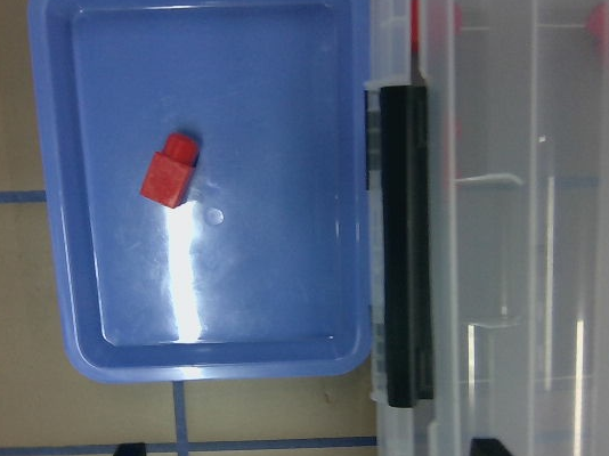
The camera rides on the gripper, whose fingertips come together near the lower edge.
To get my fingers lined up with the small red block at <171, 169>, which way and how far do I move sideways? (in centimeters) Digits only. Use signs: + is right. -8.7
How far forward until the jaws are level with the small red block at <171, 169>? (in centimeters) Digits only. 27.7
